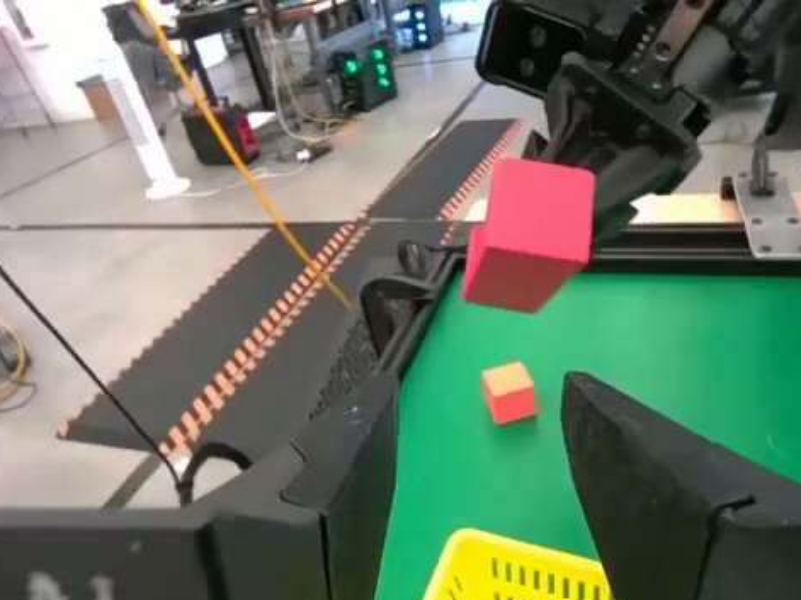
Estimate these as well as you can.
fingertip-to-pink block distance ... 7 centimetres
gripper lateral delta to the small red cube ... 4 centimetres to the right
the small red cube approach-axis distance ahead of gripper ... 25 centimetres
